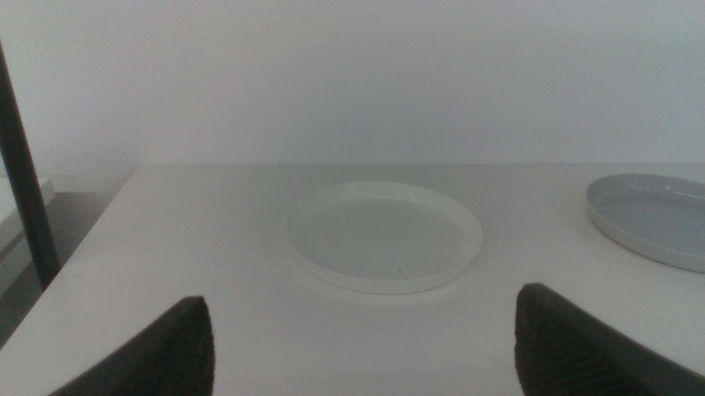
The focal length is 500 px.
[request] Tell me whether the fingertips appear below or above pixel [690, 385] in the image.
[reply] above
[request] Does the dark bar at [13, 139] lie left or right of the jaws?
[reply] left
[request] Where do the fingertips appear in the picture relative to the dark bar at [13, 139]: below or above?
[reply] below
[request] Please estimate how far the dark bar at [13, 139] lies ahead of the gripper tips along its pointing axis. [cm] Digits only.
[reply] 27.2
